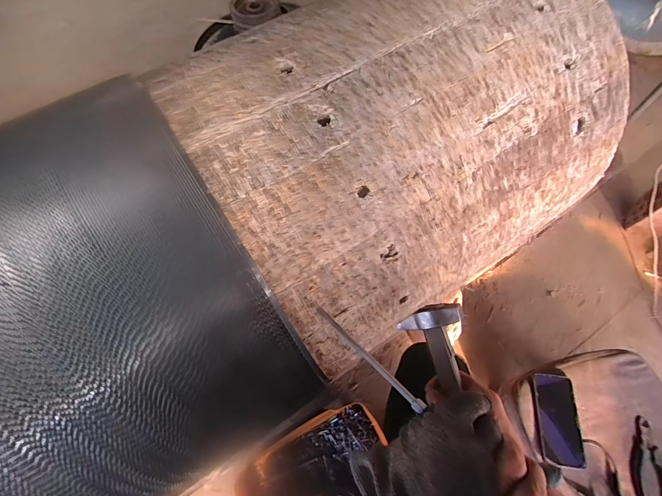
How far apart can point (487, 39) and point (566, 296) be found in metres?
0.808

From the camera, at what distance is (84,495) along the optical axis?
0.354m

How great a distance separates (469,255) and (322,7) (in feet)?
1.382

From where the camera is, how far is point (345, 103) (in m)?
0.400

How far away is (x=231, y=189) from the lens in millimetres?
362

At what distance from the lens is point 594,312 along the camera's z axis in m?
0.943

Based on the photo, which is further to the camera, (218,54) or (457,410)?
(218,54)

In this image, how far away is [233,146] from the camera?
37.3 centimetres

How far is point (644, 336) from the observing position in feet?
2.969

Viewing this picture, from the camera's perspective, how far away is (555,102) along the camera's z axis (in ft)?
1.535

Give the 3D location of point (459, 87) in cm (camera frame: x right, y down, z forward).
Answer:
(16.3, -20.4, 42.7)

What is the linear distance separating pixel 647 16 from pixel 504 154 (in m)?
1.117

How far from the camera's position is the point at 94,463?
34.6 centimetres

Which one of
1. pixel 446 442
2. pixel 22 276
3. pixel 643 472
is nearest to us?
pixel 446 442

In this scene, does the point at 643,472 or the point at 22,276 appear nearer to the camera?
the point at 22,276

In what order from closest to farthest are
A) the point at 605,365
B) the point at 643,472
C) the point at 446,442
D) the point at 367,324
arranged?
1. the point at 446,442
2. the point at 367,324
3. the point at 643,472
4. the point at 605,365

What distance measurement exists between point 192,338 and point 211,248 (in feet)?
0.325

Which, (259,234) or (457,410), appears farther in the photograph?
(259,234)

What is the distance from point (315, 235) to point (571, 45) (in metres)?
0.445

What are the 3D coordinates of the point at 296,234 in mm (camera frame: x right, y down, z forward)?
(-39, -16, 381)

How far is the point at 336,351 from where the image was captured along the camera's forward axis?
0.465 metres

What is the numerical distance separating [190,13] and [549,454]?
6.777ft

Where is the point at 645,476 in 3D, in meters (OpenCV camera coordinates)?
(0.558, 0.405, 0.598)
